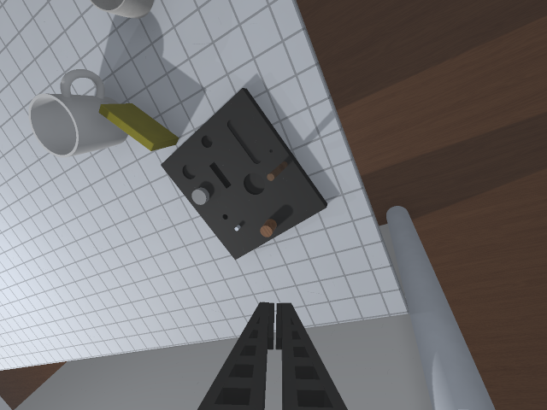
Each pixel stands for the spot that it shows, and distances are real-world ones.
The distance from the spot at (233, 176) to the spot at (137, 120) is 14.9 centimeters.
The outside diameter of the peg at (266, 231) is 1.7 centimeters.
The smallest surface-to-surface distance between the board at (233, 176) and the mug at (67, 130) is 7.3 centimeters.
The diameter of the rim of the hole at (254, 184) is 3.1 centimeters.
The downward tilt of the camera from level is 64°.
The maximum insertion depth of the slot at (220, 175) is 1.2 centimeters.
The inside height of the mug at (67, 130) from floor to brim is 8.4 centimeters.
